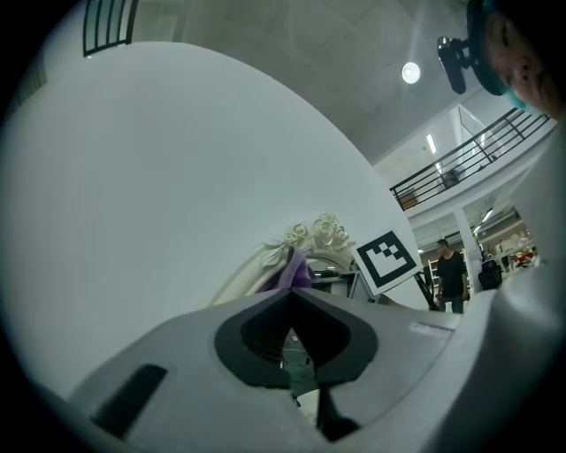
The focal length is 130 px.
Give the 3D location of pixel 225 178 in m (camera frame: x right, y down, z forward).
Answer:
(-0.116, -0.088, 0.234)

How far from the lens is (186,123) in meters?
0.228

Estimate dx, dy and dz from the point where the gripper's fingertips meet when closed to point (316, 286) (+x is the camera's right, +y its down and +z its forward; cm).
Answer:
(3.4, 3.3, 6.4)

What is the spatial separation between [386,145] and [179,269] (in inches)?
209.85

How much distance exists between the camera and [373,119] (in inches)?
116.34

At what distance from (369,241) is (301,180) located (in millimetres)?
259

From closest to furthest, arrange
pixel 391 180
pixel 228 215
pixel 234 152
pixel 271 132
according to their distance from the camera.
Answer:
pixel 228 215, pixel 234 152, pixel 271 132, pixel 391 180

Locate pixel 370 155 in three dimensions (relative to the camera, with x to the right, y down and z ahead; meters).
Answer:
(2.920, -2.413, 3.900)

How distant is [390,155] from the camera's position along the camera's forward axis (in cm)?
350.8

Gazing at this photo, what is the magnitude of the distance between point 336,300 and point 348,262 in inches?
10.44

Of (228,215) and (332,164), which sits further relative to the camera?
(332,164)

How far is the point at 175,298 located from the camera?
130 millimetres

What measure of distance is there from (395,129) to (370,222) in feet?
15.463

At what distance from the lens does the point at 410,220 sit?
8.756 feet

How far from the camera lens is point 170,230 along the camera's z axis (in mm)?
156

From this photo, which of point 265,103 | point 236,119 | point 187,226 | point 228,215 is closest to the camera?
point 187,226

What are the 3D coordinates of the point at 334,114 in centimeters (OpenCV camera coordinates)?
(137.8, -312.7, 303.7)

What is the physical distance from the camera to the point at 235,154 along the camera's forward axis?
0.270m

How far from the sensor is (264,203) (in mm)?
259

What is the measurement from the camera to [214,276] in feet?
0.543

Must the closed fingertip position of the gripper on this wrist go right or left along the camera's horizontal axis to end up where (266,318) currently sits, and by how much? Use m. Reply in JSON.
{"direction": "left", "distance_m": 0.020}

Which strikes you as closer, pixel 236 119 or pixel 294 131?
pixel 236 119

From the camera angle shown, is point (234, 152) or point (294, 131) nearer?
point (234, 152)

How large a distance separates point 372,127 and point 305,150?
15.404ft

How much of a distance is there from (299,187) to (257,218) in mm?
159

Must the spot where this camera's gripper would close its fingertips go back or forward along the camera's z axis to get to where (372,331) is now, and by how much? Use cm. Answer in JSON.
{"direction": "back", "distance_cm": 6.3}

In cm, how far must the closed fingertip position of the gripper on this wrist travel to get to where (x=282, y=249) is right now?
11.2
